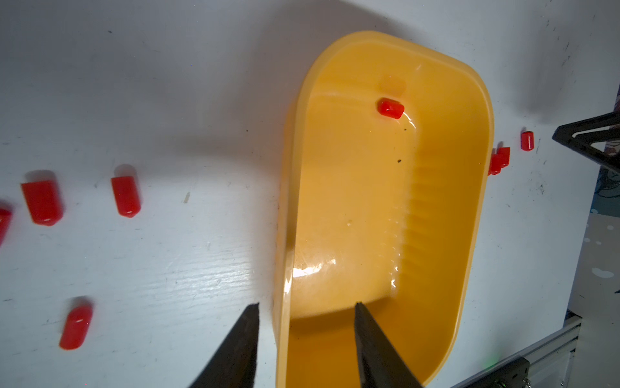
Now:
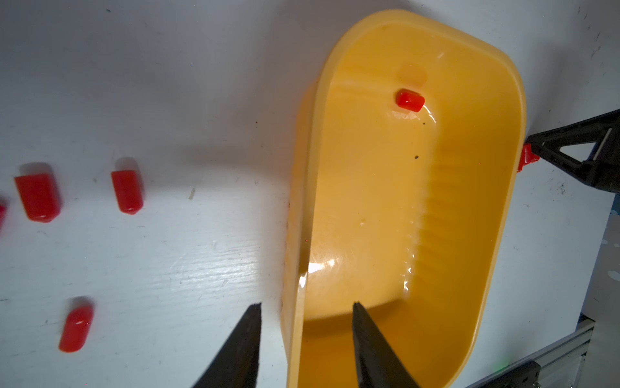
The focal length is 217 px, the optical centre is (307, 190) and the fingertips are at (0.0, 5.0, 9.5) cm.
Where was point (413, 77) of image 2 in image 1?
[393, 88]
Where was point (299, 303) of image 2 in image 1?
[285, 299]
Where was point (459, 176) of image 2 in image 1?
[438, 178]
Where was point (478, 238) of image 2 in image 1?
[456, 235]
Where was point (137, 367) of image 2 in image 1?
[134, 365]
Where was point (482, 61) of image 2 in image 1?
[451, 74]
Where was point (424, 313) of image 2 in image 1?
[410, 309]
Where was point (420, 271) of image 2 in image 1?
[406, 268]
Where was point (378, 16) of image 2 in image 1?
[356, 36]
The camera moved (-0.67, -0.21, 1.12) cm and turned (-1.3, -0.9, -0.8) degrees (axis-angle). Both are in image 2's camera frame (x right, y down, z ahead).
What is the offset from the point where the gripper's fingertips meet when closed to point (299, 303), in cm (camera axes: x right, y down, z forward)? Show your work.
In image 1: (285, 299)
Lens distortion: small
With the camera's turn undone = (285, 299) rotated by (1.3, 0.9, 0.8) degrees = (287, 292)
Shift in x = 287 - 299 = -12 px
Pixels from centre = 287 - 307 = -20 px
Depth = (focal length * move right - pixels from centre * move ahead) / shift = (217 * (-0.67) - (-20) * 1.12) / (-12) = (-145.39 - (-22.4)) / (-12) = -122.99 / (-12) = 10.2 cm
Right of the camera ~ -0.4 cm
Down from the camera ~ 5.0 cm
Offset = (right, down, depth) - fingertips = (-0.4, 5.0, 10.2) - (0.0, 5.0, 9.5) = (-0.4, 0.0, 0.7) cm
Would closing now pinch that exact spot? maybe
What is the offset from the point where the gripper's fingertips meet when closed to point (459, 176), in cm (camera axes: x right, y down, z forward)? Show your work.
In image 1: (438, 178)
Lens distortion: small
With the camera's turn undone = (438, 178) rotated by (1.3, 0.9, 0.8) degrees = (443, 175)
Shift in x = 443 - 459 = -16 px
Pixels from centre = 443 - 307 = 136 px
Depth = (focal length * move right - pixels from centre * move ahead) / shift = (217 * (-0.67) - 136 * 1.12) / (-16) = (-145.39 - 152.32) / (-16) = -297.71 / (-16) = 18.6 cm
Right of the camera = (x - centre x) * depth / focal length = (459 - 307) * 18.6 / 217 = 13.0 cm
Down from the camera = (y - centre y) * depth / focal length = (176 - 190) * 18.6 / 217 = -1.2 cm
Offset = (right, down, depth) - fingertips = (13.0, -1.2, 18.6) - (0.0, 5.0, 9.5) = (13.0, -6.2, 9.1) cm
Would closing now pinch that exact spot? no
